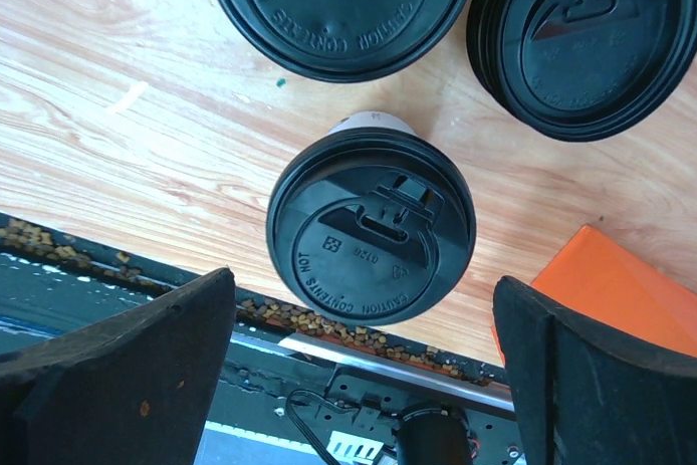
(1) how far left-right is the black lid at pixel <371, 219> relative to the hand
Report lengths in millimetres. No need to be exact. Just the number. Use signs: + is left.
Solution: -2
